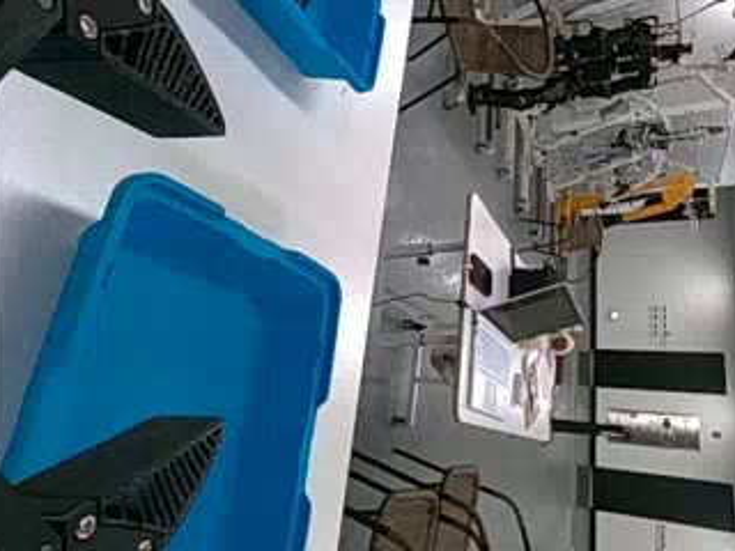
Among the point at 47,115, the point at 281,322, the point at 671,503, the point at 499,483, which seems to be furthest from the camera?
the point at 671,503

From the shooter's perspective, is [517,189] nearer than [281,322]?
No

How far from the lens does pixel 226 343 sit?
458 mm

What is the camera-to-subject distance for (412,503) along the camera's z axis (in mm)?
1519

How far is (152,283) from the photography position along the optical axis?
1.290 feet

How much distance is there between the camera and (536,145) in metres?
4.822

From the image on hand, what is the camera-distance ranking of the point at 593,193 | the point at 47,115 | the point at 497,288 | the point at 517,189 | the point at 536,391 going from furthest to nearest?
the point at 593,193
the point at 517,189
the point at 536,391
the point at 497,288
the point at 47,115

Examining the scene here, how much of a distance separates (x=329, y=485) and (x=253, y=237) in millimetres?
342

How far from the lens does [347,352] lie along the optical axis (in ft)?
2.098

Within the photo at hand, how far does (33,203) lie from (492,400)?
121.2 centimetres

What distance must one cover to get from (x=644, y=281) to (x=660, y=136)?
13.087ft

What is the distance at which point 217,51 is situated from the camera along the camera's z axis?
459 millimetres

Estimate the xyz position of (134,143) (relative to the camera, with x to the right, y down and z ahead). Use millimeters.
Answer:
(-173, -99, 385)

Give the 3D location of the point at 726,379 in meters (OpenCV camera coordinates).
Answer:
(4.963, 1.447, 6.472)

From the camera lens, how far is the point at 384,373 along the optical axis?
229.2 centimetres

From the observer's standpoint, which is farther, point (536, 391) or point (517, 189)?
point (517, 189)

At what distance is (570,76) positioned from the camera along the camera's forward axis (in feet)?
10.125

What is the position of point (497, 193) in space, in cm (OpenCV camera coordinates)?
(106.8, -67.0, 401.9)

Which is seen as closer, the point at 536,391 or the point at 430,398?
the point at 536,391

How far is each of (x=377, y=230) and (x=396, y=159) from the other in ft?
6.169

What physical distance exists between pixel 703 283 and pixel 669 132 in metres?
3.957

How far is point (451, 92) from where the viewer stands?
120.65 inches

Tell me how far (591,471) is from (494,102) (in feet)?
20.065
